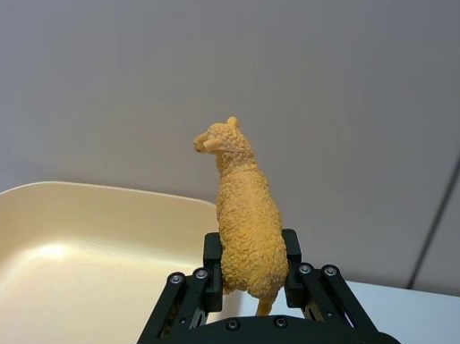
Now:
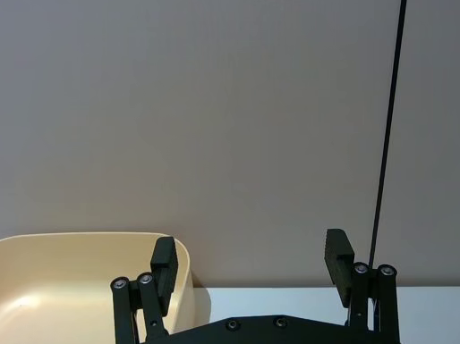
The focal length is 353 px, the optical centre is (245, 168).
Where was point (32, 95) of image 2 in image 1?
[93, 29]
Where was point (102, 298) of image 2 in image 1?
[130, 261]
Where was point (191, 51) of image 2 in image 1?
[279, 2]
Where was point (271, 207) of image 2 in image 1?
[328, 190]
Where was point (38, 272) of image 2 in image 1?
[66, 222]
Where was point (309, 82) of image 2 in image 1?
[404, 56]
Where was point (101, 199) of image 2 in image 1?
[145, 155]
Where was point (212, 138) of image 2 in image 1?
[281, 105]
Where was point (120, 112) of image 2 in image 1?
[185, 61]
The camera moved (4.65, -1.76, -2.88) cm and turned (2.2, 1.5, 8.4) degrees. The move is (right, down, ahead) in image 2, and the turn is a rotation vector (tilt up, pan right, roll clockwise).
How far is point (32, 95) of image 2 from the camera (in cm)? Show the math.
Same point in image 1: (93, 29)
Lens distortion: small
Corrected for the turn = (93, 29) rotated by (-2.2, -1.5, -8.4) degrees = (66, 67)
Shift in x = 66 - 32 = 34 px
Pixels from centre = 66 - 245 = -179 px
Depth = (focal length · move right - pixels from centre · move ahead) / shift = (353 · 4.65 - (-179) · (-2.88)) / 34 = (1641.45 - 515.52) / 34 = 1125.93 / 34 = 33.1 cm
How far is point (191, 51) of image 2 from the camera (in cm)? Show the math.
Same point in image 1: (279, 2)
Lens distortion: small
Corrected for the turn = (279, 2) rotated by (-2.2, -1.5, -8.4) degrees = (246, 16)
Shift in x = 246 - 191 = 55 px
Pixels from centre = 246 - 245 = 1 px
Depth = (focal length · move right - pixels from centre · move ahead) / shift = (353 · 4.65 - 1 · (-2.88)) / 55 = (1641.45 - (-2.88)) / 55 = 1644.33 / 55 = 29.9 cm
